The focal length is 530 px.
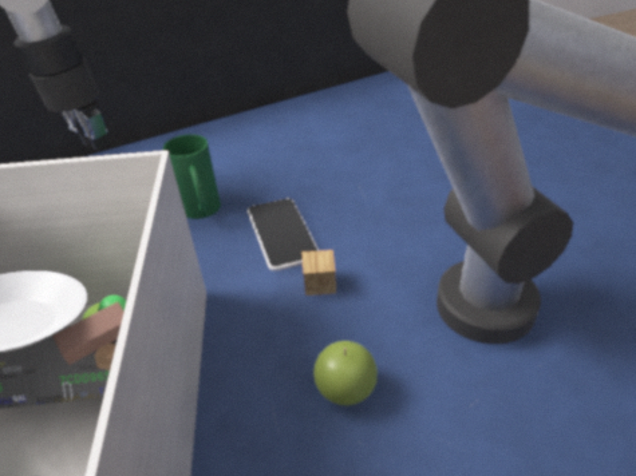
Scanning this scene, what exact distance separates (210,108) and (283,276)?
518 millimetres

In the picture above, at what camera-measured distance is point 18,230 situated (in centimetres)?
63.5

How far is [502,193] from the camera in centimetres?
50.6

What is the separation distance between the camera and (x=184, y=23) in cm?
100.4

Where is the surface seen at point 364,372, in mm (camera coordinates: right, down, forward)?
(49, 141, 551)

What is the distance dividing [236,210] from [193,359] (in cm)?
32.5

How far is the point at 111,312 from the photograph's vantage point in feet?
1.762

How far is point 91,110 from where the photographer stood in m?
0.764

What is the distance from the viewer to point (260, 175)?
0.950 meters

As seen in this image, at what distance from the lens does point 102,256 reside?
67.0 centimetres

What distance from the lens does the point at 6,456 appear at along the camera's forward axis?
0.556 m

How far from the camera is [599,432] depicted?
0.541m

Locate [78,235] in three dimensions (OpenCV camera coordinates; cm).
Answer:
(-28.6, -0.2, 64.7)

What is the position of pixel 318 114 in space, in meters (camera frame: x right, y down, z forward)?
(0.000, -0.255, 1.118)
